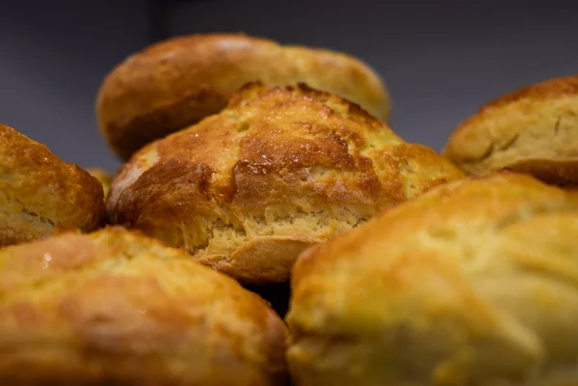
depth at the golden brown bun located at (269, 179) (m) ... 0.190
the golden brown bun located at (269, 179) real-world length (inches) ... 3.1
